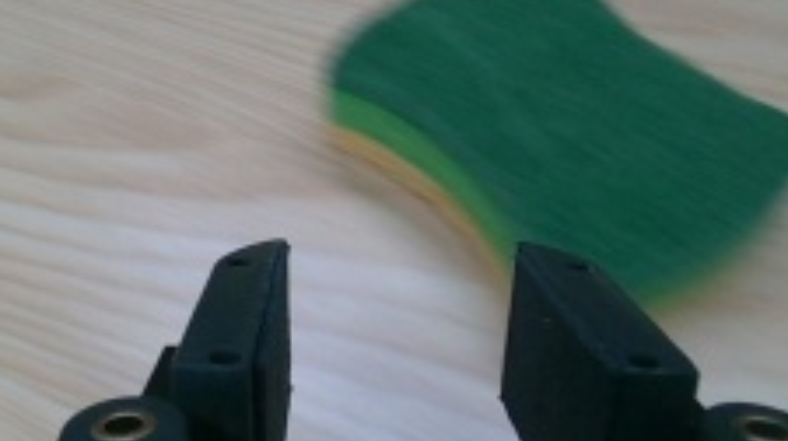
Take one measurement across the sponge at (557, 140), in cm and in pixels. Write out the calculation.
Real size ≈ 9.9 cm
Opposite edges: (374, 20), (734, 256)
Size in the image = √((734 - 374)² + (256 - 20)²) = 430 px
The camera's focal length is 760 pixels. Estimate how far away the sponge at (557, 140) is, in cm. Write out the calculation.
Depth = focal length · real size / size in the image = 760 · 9.9 / 430 = 17.5 cm
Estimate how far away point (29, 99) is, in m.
0.220
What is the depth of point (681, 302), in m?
0.171
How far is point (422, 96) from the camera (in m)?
0.173
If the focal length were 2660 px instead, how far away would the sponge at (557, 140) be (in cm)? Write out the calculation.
Depth = focal length · real size / size in the image = 2660 · 9.9 / 430 = 61.2 cm
